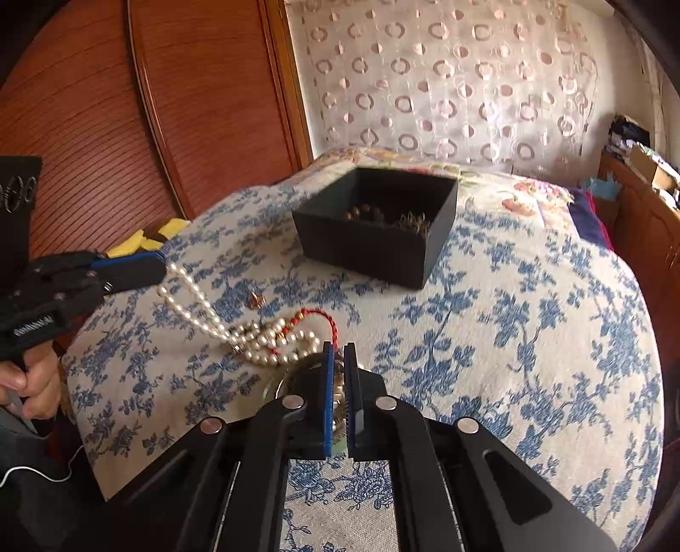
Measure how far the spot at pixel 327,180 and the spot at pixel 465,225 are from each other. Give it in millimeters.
936 mm

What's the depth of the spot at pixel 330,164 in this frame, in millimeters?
1211 mm

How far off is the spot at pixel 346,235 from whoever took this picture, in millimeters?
215 mm

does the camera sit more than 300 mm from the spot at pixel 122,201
yep

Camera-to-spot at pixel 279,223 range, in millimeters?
339 mm

